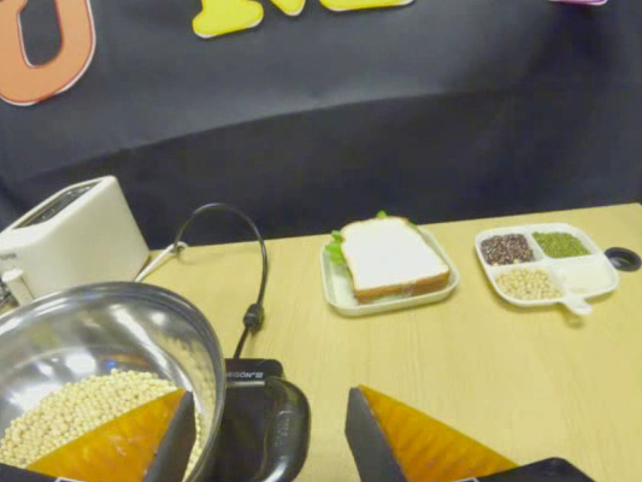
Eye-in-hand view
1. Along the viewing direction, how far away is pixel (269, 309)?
437 mm
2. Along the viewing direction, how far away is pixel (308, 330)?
393 mm
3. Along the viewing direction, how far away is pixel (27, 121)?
547 mm
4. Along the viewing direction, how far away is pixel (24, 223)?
401 mm
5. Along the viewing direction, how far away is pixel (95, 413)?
213 mm
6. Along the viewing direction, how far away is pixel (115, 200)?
507 mm
